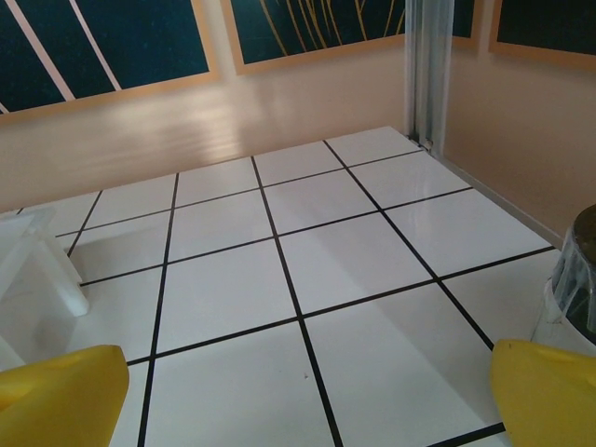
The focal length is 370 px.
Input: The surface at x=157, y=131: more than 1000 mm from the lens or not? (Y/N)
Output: N
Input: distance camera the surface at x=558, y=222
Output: approx. 33.5 cm
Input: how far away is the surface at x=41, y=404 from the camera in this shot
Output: approx. 6.5 cm
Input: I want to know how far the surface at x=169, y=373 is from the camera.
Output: approx. 22.7 cm
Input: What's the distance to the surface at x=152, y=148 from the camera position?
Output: approx. 47.3 cm
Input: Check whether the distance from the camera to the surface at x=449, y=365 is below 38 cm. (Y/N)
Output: Y
